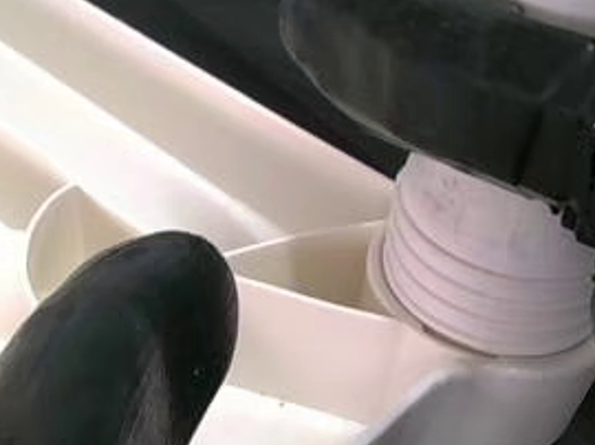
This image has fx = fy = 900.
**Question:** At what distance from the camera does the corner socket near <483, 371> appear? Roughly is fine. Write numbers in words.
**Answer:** Seventeen centimetres

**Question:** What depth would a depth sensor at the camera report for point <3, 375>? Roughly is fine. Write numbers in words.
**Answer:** Seven centimetres

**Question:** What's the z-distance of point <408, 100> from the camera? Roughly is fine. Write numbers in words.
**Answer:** Thirteen centimetres

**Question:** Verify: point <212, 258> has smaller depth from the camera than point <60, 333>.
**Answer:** No

